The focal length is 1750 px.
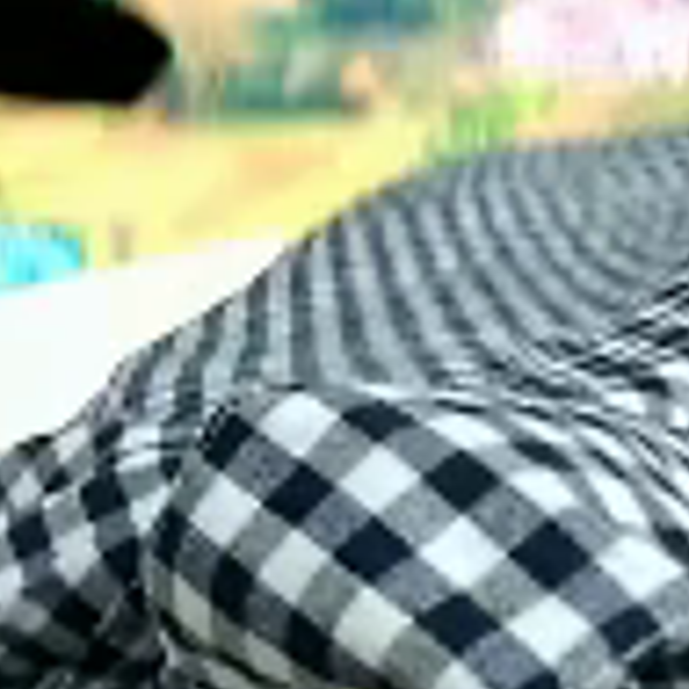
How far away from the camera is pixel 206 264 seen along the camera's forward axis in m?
0.621

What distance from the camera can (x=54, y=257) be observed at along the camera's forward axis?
0.610 meters

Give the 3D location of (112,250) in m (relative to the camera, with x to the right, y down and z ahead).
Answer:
(-0.081, -0.033, 0.618)

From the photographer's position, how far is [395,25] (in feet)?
2.238

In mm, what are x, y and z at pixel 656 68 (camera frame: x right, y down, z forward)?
(126, -111, 703)

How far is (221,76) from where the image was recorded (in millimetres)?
655

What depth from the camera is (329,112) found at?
2.164 feet

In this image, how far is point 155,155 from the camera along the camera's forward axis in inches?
25.03

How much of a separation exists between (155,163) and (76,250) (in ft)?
0.156

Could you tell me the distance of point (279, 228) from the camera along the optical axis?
635mm

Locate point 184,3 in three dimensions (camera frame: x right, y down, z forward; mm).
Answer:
(-59, -127, 664)

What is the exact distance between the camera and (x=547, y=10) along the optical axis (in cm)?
70.4

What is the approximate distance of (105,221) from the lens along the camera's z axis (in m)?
0.620
